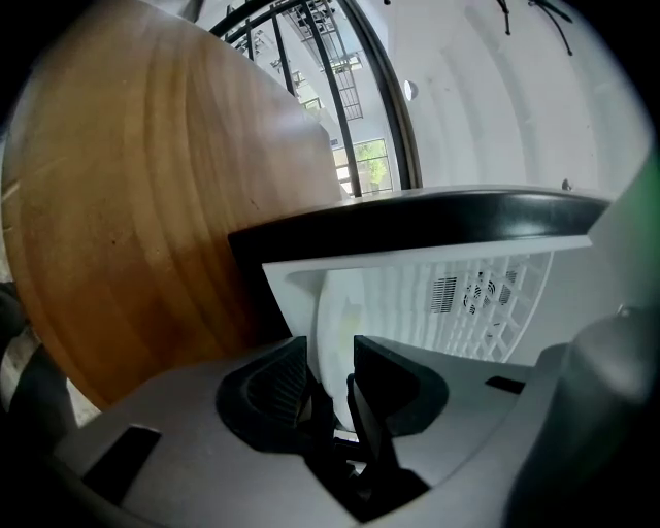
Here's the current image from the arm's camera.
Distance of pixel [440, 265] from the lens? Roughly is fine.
249 mm
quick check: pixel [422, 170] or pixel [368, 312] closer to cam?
pixel [368, 312]
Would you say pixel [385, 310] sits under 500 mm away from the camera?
yes
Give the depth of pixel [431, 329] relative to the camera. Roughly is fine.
308 mm
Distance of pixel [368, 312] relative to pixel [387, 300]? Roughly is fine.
49 mm
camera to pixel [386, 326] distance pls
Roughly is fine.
329 mm
